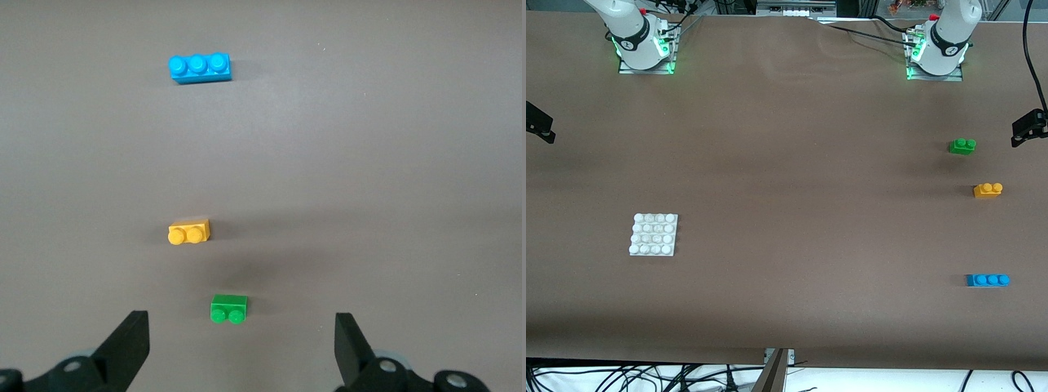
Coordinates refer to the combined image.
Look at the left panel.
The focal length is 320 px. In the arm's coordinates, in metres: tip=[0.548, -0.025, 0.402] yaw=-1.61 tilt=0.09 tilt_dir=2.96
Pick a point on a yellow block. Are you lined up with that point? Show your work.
Yellow block: at (190, 232)
Where the gripper would land: (260, 193)
Offset right in the image ≈ -0.119 m
Offset up in the image ≈ -0.058 m
Image right, in the arm's axes = (cos(yaw), sin(yaw)) = (cos(-1.61), sin(-1.61)) = (-0.039, -0.999)
Image up, in the arm's axes = (-sin(yaw), cos(yaw)) = (0.999, -0.039)
Move = offset right × image right + offset up × image up = -0.119 × (-0.039, -0.999) + (-0.058) × (0.999, -0.039) = (-0.053, 0.121) m
Target = tip + move = (0.548, -0.025) + (-0.053, 0.121) = (0.495, 0.096) m
Distance to move = √((-0.053)² + 0.121²) = 0.132 m
Lined up (within 0.02 m)? 0.132 ≥ 0.02, so no
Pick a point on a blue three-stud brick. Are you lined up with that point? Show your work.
Blue three-stud brick: at (199, 65)
Where the gripper would land: (260, 193)
Offset right in the image ≈ -0.092 m
Offset up in the image ≈ 0.211 m
Image right, in the arm's axes = (cos(yaw), sin(yaw)) = (cos(-1.61), sin(-1.61)) = (-0.039, -0.999)
Image up, in the arm's axes = (-sin(yaw), cos(yaw)) = (0.999, -0.039)
Move = offset right × image right + offset up × image up = -0.092 × (-0.039, -0.999) + 0.211 × (0.999, -0.039) = (0.214, 0.084) m
Target = tip + move = (0.548, -0.025) + (0.214, 0.084) = (0.762, 0.059) m
Distance to move = √(0.214² + 0.084²) = 0.230 m
Lined up (within 0.02 m)? 0.230 ≥ 0.02, so no
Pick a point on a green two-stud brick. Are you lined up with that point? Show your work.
Green two-stud brick: at (228, 309)
Where the gripper would land: (260, 193)
Offset right in the image ≈ -0.060 m
Offset up in the image ≈ -0.203 m
Image right, in the arm's axes = (cos(yaw), sin(yaw)) = (cos(-1.61), sin(-1.61)) = (-0.039, -0.999)
Image up, in the arm's axes = (-sin(yaw), cos(yaw)) = (0.999, -0.039)
Move = offset right × image right + offset up × image up = -0.060 × (-0.039, -0.999) + (-0.203) × (0.999, -0.039) = (-0.200, 0.068) m
Target = tip + move = (0.548, -0.025) + (-0.200, 0.068) = (0.348, 0.043) m
Distance to move = √((-0.200)² + 0.068²) = 0.211 m
Lined up (within 0.02 m)? 0.211 ≥ 0.02, so no
